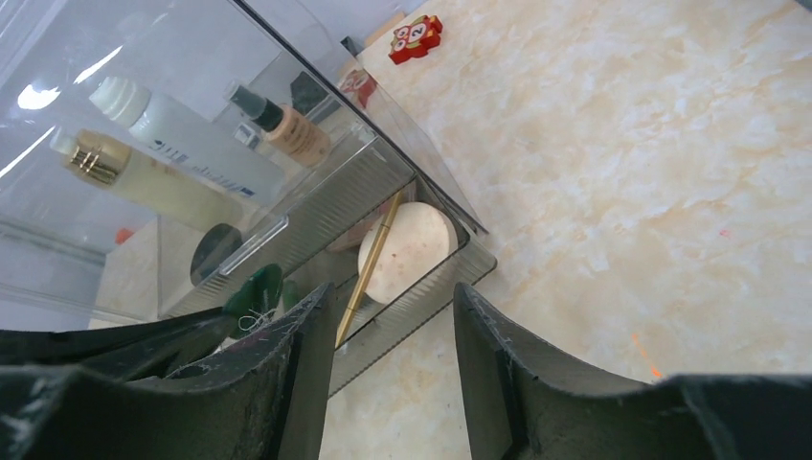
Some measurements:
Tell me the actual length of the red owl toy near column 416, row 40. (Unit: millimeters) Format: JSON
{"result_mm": 74}
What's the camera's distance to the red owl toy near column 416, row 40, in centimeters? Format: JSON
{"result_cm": 53.3}
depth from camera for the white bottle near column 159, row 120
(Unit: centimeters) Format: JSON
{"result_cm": 31.0}
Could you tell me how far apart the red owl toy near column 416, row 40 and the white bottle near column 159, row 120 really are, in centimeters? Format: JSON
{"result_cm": 34.0}
